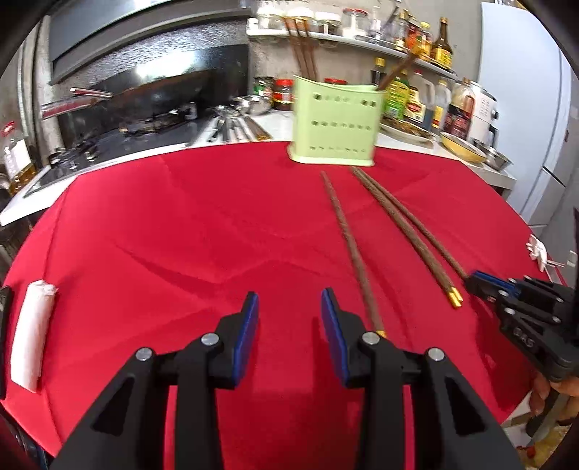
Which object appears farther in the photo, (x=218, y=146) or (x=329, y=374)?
(x=218, y=146)

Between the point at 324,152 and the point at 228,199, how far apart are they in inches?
6.80

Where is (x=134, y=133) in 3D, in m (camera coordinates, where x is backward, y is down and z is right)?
(-0.480, -0.326, -0.457)

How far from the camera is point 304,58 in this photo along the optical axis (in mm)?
208

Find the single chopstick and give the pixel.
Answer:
(352, 246)

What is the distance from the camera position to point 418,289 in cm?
17.3

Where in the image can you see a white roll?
(30, 336)

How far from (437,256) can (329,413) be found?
0.190 m

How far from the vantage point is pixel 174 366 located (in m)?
0.061

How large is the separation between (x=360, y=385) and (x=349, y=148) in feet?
1.112

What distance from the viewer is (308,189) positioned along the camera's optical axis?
0.277 meters

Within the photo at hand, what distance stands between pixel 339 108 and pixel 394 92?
63.5 centimetres

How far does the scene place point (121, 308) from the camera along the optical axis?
0.144 metres

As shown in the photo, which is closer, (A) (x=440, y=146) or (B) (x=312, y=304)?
(B) (x=312, y=304)

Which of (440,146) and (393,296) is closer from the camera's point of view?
(393,296)

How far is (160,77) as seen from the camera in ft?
1.777

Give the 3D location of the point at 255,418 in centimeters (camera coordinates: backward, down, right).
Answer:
(-10.2, 10.5, -2.0)

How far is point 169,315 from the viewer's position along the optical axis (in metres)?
0.147

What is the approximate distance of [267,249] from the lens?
20.1cm
